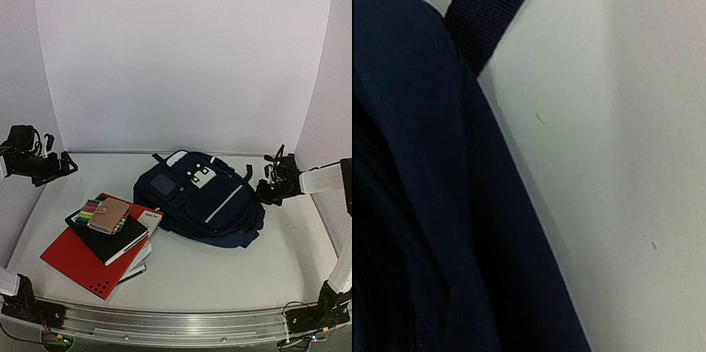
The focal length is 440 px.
Query: Depth to point (696, 143), please. Give it in inches.
Result: 4.7
Query: Please compare point (586, 296) and point (412, 189) and say which is nearer to the camera.
Result: point (412, 189)
Query: is point (596, 309) further away than 10 inches from cam
Reply YES or NO.
Result: NO
Query: So how far away from us is point (618, 233) in this picture, in inches?
Result: 4.8
Query: In this picture, how far from the camera is point (682, 173), in inches?
Result: 4.7
Query: What's the z-distance of point (377, 28) from the camera, in inches?
Result: 4.5
Query: Between point (618, 233) and point (377, 28), what's the distance, in inches?
Result: 3.6
